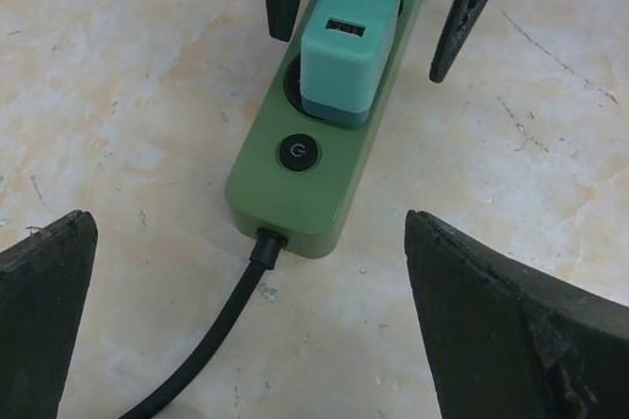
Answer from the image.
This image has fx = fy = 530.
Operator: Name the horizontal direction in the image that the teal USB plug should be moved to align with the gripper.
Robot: left
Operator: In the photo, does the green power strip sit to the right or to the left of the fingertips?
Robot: right
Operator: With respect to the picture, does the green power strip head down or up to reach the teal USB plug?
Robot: up
